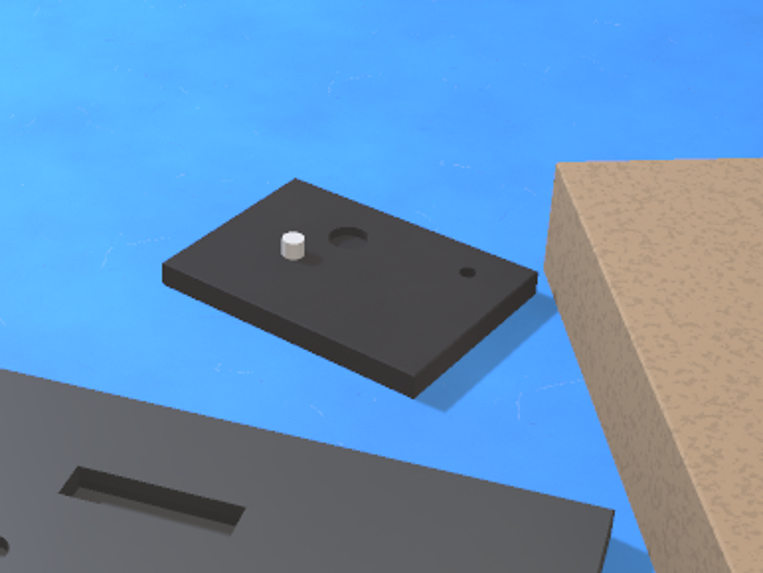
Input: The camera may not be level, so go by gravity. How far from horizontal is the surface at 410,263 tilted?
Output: 0 deg
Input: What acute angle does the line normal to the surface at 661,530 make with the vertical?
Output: 90 deg
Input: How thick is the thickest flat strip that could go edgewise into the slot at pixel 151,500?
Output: 1.2 centimetres
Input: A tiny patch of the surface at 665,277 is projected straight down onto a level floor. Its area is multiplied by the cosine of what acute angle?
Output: 0 deg
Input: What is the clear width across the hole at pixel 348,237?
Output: 1.4 centimetres
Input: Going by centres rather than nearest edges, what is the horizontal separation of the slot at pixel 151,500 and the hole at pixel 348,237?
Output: 14.8 centimetres
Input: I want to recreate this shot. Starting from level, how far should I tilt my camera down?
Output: 34 deg
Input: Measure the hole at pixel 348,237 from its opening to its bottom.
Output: 0.3 centimetres
